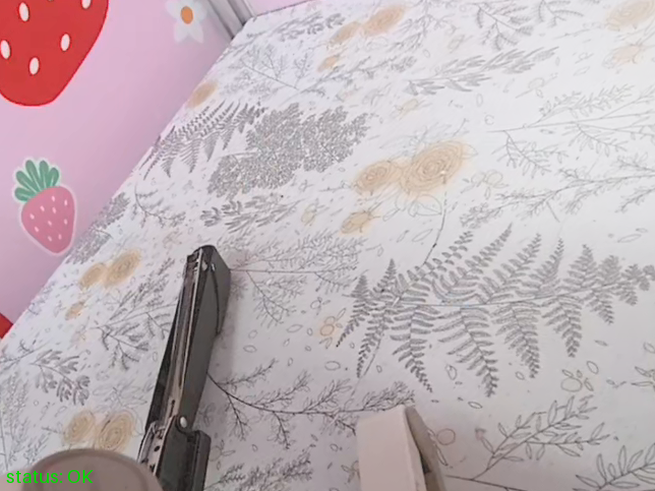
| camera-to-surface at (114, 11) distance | 759 mm. |
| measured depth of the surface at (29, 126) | 690 mm. |
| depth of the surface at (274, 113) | 623 mm. |
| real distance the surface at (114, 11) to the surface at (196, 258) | 409 mm. |
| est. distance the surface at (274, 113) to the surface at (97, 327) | 238 mm. |
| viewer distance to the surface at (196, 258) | 473 mm. |
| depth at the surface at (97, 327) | 534 mm. |
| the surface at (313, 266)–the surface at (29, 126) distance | 408 mm. |
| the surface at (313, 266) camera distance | 450 mm. |
